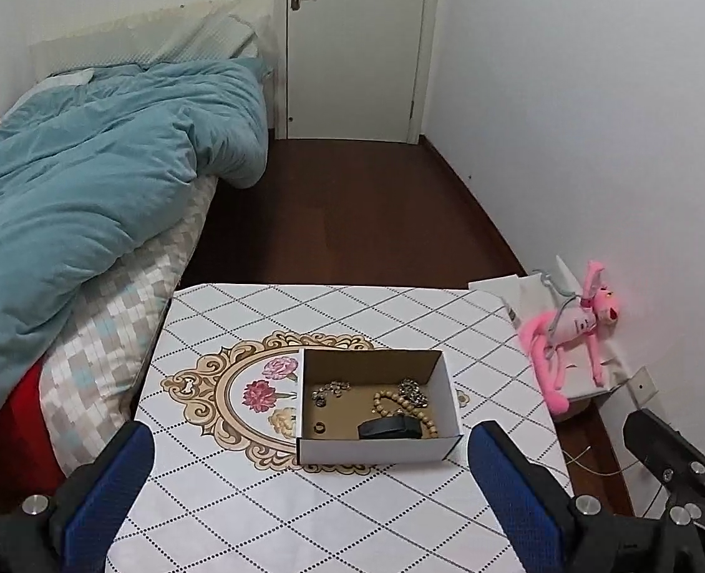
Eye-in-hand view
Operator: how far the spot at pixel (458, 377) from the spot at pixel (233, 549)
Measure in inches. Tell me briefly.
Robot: About 14.5 in, straight-line.
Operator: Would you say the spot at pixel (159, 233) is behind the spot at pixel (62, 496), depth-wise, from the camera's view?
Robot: Yes.
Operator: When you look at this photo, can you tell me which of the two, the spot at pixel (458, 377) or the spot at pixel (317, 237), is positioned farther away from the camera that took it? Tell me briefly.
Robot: Looks like the spot at pixel (317, 237).
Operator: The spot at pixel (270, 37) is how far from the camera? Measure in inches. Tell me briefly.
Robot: Close to 68.6 in.
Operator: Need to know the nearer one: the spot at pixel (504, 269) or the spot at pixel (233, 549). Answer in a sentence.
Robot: The spot at pixel (233, 549) is nearer the lens.
